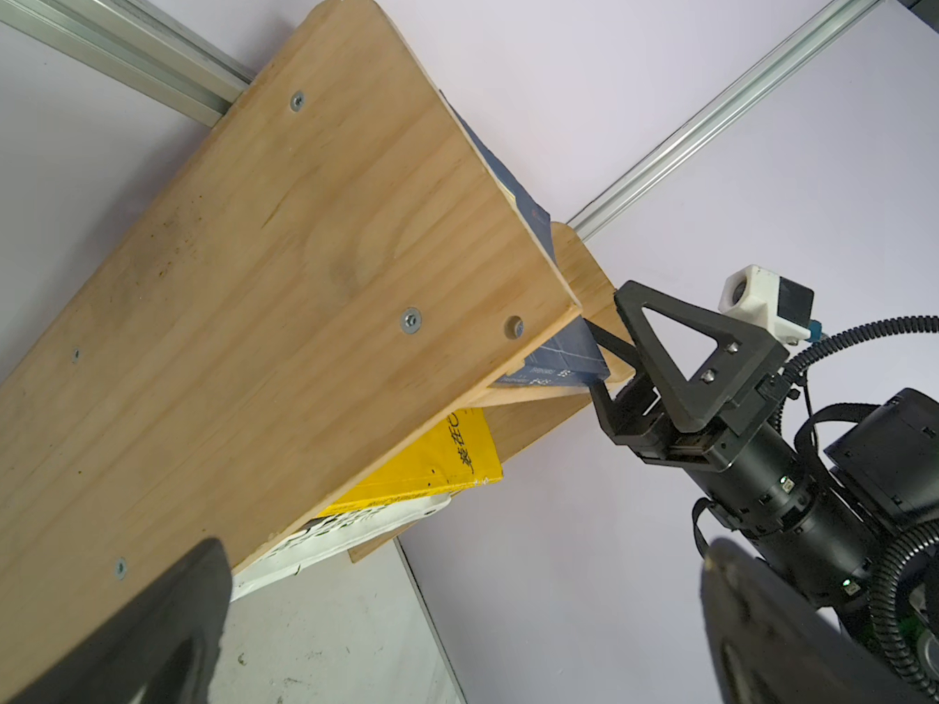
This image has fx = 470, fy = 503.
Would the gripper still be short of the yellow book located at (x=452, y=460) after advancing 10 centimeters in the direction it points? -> yes
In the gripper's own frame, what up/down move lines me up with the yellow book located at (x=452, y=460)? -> 16.2 centimeters down
